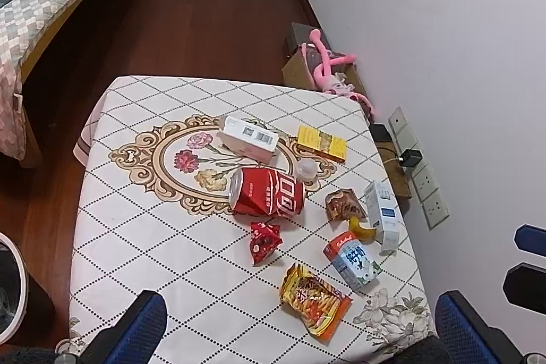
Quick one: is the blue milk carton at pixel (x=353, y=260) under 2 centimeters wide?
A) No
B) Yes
A
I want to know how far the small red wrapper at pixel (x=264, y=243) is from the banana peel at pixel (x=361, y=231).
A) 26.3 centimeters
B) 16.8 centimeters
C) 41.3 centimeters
B
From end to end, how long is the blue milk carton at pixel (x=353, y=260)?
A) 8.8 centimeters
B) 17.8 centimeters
A
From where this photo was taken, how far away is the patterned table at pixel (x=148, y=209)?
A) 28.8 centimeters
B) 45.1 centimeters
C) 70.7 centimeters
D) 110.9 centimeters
B
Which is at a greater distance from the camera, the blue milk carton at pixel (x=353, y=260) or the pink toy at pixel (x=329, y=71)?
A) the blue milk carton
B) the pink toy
B
